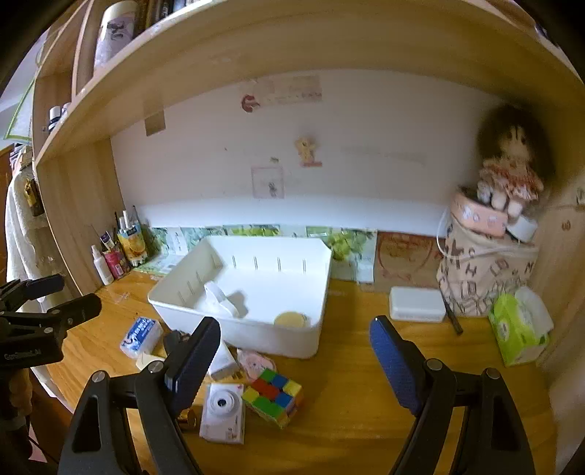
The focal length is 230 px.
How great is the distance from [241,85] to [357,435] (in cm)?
63.0

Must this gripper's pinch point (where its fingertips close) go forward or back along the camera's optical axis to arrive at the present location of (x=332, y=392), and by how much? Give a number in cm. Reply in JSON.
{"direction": "forward", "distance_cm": 14.3}

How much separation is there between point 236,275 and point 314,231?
0.21 m

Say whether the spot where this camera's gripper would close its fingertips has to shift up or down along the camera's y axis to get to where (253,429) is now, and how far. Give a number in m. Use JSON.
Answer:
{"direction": "down", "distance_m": 0.189}

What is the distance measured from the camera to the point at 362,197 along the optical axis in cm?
43.6

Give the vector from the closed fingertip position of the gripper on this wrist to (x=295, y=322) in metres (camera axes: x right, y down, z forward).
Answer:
(-0.002, 0.074, 0.245)

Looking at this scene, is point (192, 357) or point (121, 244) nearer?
point (192, 357)

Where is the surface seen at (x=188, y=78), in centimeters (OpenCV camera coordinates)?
(-18.4, -30.9, 26.4)

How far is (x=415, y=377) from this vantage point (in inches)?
2.52

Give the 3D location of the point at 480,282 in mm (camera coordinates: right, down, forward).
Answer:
(329, 46, 302)

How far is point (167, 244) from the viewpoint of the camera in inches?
25.30

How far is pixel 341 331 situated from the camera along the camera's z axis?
36.9 centimetres

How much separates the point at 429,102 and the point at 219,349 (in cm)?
57.2

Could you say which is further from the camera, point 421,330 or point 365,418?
point 421,330

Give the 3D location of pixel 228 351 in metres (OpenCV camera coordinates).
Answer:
(-0.104, 0.145, 0.318)

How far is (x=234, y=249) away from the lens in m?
0.53

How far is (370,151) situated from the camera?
1.255ft

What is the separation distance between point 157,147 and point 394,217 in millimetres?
619

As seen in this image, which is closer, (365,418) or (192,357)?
(192,357)

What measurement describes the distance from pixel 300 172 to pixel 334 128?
0.379 feet

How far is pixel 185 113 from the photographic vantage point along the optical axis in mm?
413

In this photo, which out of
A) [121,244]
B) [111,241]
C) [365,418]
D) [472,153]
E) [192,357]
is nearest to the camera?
[192,357]

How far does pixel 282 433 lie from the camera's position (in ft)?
0.74

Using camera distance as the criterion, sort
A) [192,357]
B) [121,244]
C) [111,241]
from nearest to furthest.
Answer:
1. [192,357]
2. [111,241]
3. [121,244]

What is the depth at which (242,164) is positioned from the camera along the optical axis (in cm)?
45.8

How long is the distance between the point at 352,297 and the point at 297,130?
1.145 feet

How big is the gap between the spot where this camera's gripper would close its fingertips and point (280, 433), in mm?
212
